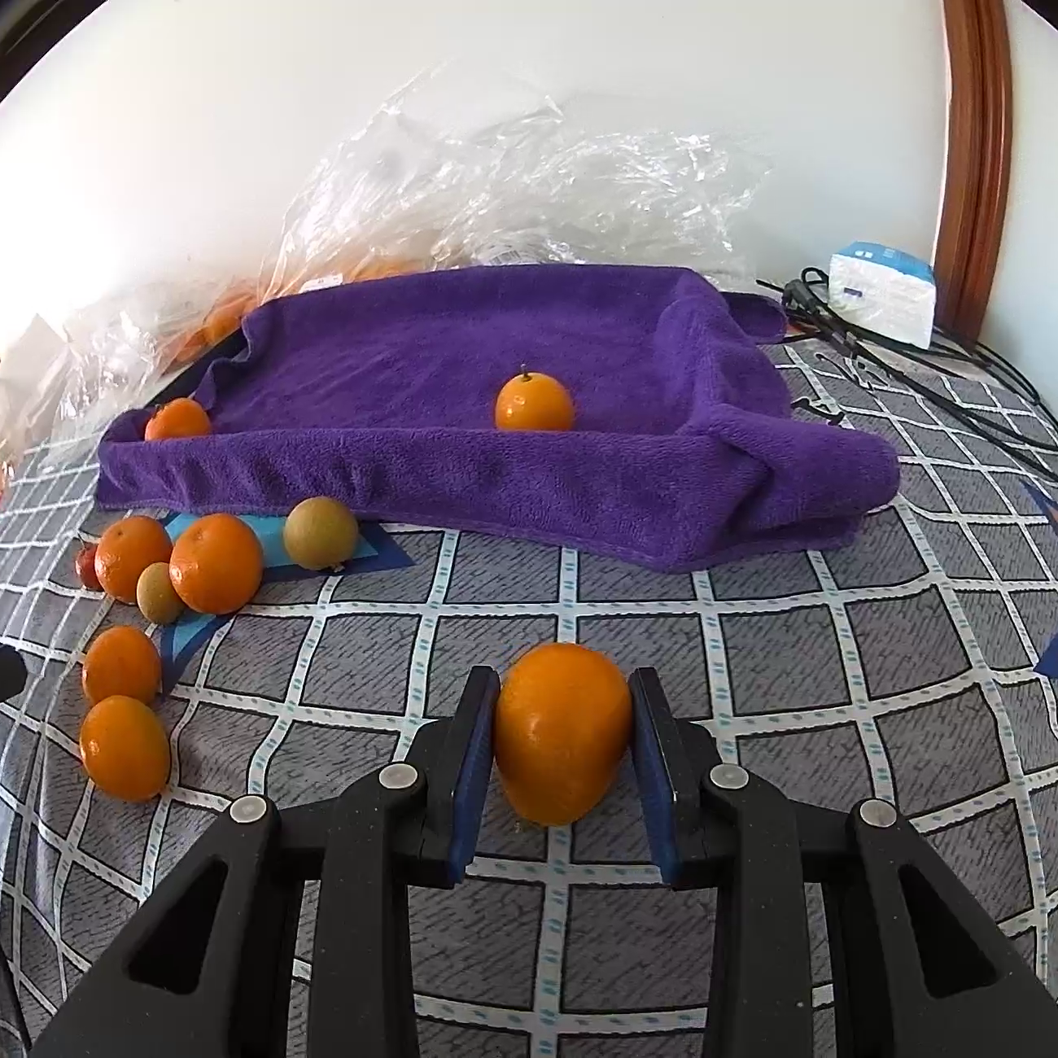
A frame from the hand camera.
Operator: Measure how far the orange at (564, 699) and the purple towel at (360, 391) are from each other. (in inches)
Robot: Just about 8.8 inches.
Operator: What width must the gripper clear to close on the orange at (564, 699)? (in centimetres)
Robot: Probably around 2.8 centimetres.
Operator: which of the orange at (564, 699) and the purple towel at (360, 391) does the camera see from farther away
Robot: The purple towel, by depth.
